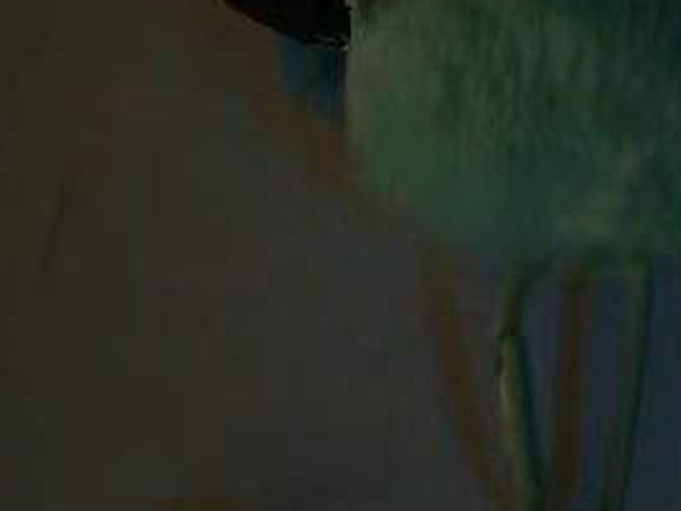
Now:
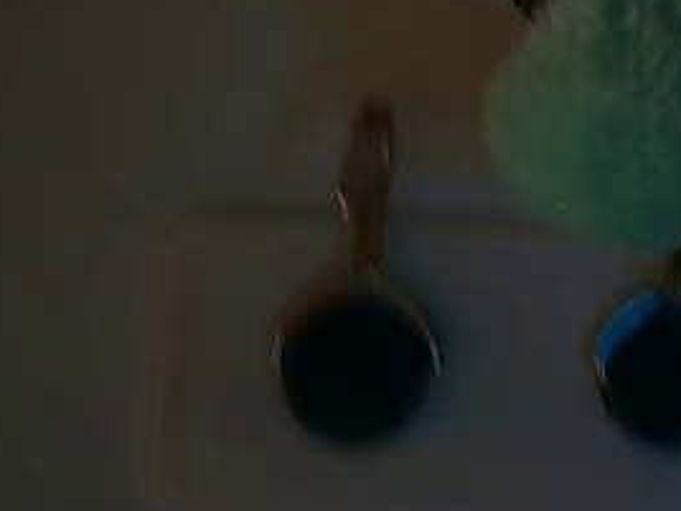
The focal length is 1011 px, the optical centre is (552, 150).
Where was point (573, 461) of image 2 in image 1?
out of view
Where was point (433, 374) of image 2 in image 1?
out of view
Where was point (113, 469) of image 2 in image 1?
out of view
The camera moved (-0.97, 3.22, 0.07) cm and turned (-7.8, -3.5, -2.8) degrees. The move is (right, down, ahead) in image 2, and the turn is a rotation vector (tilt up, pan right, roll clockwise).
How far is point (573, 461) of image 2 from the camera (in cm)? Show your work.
Same point in image 1: out of view, so can't triangulate
Depth ≈ 15.9 cm
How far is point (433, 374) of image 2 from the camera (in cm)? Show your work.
Same point in image 1: out of view, so can't triangulate
Depth ≈ 15.5 cm
